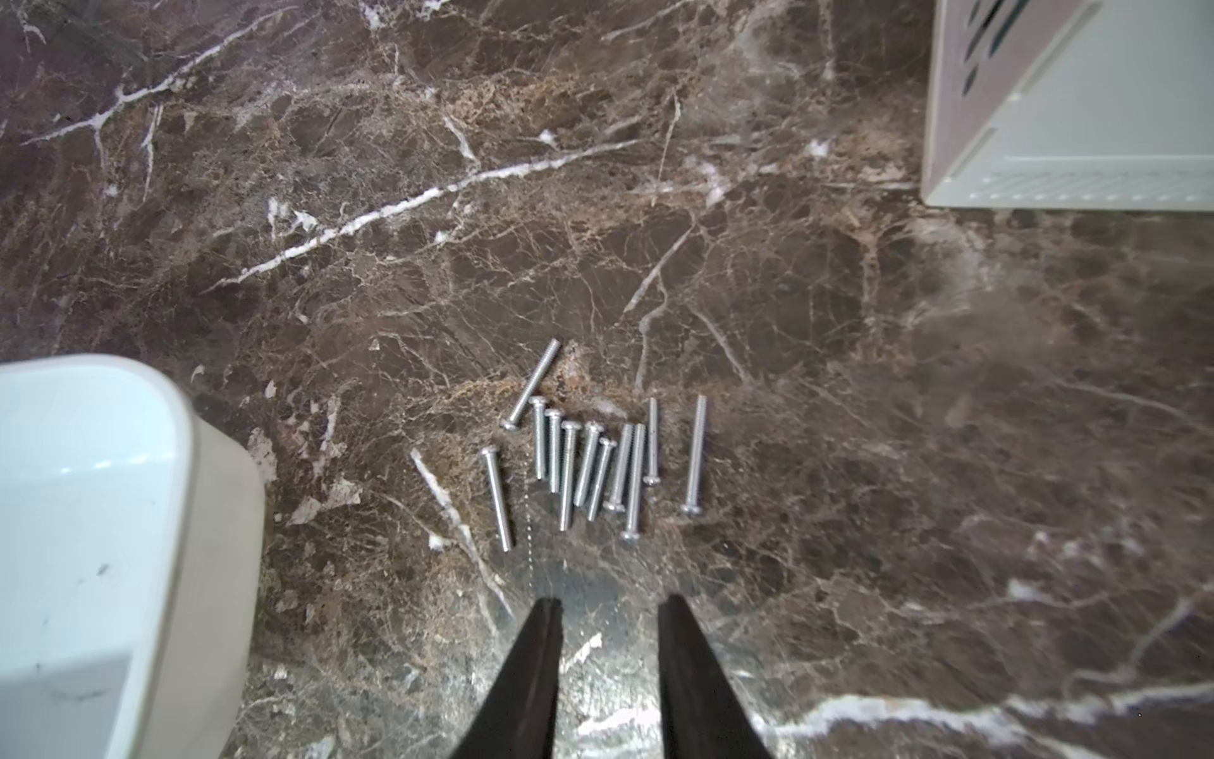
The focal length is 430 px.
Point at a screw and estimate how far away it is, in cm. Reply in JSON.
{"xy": [554, 343], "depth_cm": 19.3}
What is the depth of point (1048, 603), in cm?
13.7
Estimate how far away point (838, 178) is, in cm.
17.3
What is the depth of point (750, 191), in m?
0.182
